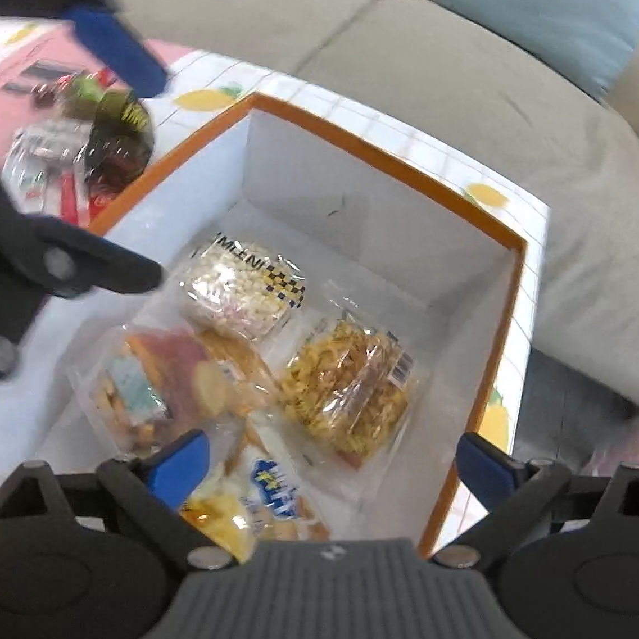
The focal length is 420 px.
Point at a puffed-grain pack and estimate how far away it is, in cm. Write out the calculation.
Location: (240, 290)
Endpoints: (185, 266), (291, 311)
Size in the image = √((291 − 185)² + (311 − 266)²) = 115 px
True size ≈ 8.3 cm
Distance from the camera = focal length × true size / size in the image = 420 × 8.3 / 115 = 30.3 cm
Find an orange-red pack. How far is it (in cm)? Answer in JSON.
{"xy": [167, 380], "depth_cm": 21.7}
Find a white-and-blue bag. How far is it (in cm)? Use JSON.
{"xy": [267, 500], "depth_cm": 20.2}
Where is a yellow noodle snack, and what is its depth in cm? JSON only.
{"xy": [349, 388], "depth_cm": 26.7}
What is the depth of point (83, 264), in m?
0.098
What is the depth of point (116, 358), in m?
0.212
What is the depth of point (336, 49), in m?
0.522
